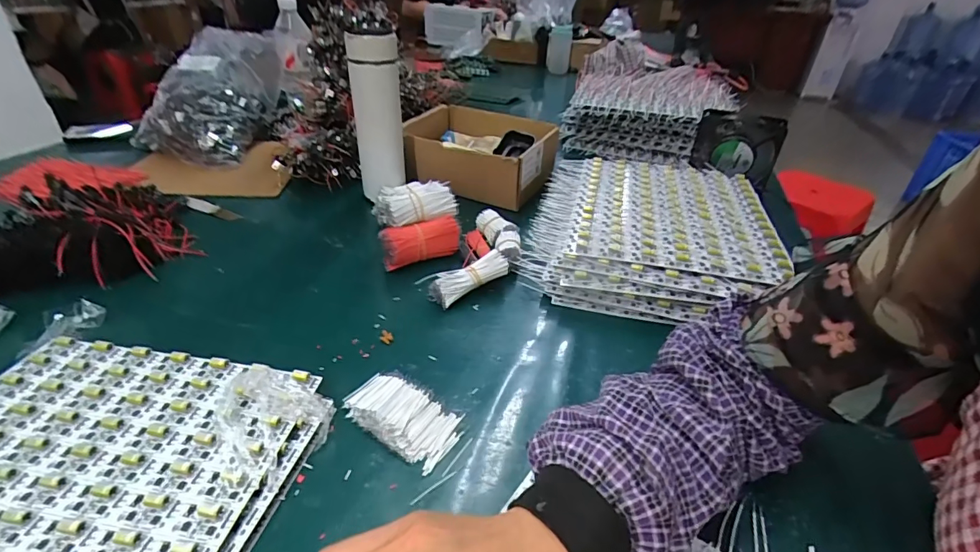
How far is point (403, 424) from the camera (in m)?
0.357
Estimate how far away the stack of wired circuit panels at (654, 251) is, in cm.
59.3
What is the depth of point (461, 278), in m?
0.489
